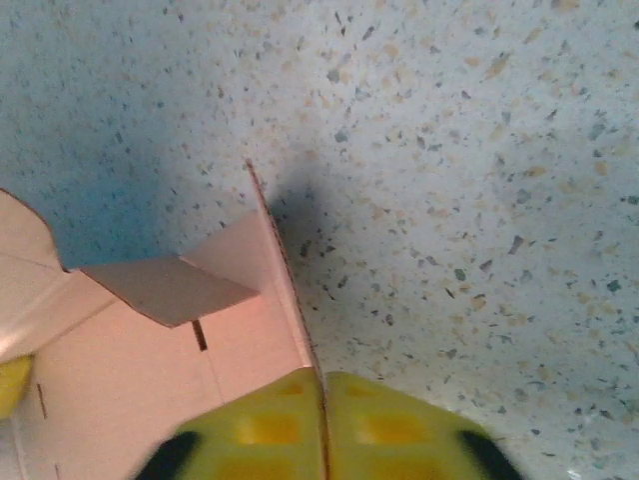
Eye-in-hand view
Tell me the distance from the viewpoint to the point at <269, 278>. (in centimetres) It's about 13.2 centimetres away.
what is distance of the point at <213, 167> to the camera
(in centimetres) The camera is 13.9 centimetres from the point at <213, 167>.
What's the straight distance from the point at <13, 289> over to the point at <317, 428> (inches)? They're about 5.3 inches apart.
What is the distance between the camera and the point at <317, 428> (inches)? It's about 2.5 inches away.
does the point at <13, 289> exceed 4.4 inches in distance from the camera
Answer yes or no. Yes
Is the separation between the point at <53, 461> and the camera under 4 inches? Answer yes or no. No
